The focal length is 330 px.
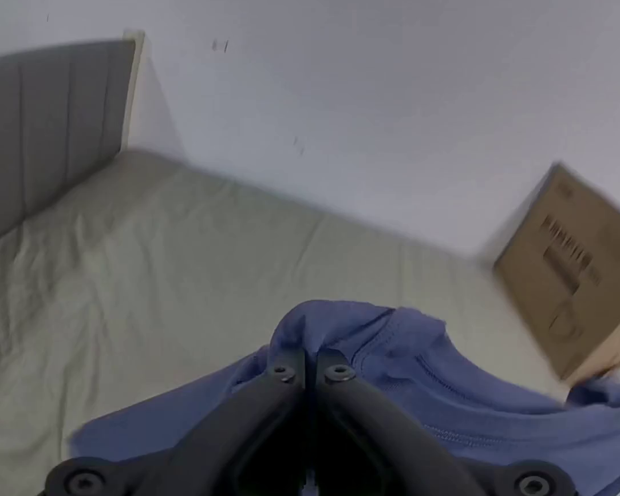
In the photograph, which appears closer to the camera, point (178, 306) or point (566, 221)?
point (178, 306)

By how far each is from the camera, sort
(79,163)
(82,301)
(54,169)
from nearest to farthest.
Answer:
(82,301)
(54,169)
(79,163)

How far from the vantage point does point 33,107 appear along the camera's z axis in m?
0.454

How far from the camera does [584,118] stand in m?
0.827

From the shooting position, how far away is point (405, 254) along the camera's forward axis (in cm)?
103.4

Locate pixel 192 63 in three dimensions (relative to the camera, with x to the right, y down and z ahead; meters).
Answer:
(-0.364, -0.556, 0.840)

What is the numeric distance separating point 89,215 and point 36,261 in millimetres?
190

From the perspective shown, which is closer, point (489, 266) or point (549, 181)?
point (549, 181)

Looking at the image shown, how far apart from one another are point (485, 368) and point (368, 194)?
641 mm

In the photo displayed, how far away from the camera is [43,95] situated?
1.543 feet

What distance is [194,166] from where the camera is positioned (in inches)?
39.96

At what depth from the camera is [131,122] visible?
0.948m

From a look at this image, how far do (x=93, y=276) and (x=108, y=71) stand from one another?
55.4 centimetres

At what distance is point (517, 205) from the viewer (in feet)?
3.400

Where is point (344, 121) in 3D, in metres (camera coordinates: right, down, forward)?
(0.106, -0.380, 0.923)

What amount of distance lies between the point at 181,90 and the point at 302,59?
1.298ft

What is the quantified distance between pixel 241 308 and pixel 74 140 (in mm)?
594

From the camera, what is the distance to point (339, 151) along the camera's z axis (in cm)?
97.6

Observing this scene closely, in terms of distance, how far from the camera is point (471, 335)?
796 mm

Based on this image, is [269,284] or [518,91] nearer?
[269,284]

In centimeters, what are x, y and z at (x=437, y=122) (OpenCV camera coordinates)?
(39.6, -38.1, 90.3)

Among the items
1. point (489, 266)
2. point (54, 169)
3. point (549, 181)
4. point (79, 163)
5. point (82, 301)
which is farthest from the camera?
point (489, 266)

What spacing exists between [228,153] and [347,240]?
0.472m
